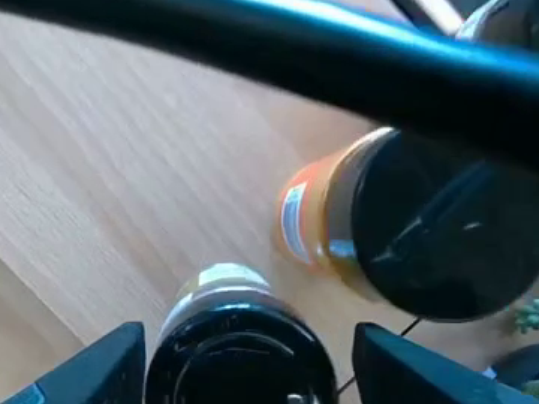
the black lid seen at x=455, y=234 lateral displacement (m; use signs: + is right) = 0.04
